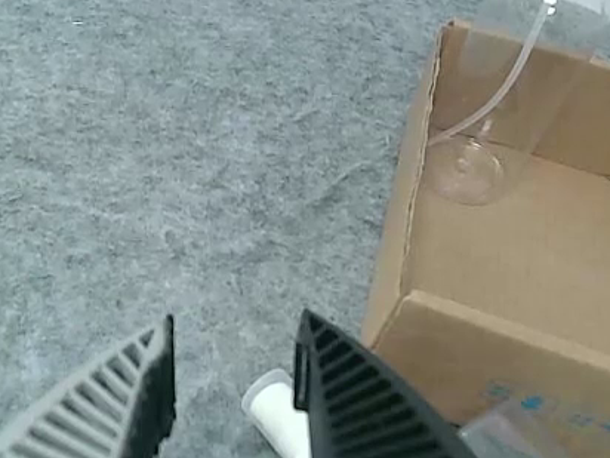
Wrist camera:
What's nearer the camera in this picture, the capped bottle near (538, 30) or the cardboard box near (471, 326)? The cardboard box
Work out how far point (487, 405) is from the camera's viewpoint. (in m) Around 0.204m
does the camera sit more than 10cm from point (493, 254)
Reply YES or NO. YES
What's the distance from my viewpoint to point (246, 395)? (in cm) Around 20.5cm
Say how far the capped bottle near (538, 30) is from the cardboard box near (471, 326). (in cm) Around 12.1cm
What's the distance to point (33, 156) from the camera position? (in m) Around 0.263m
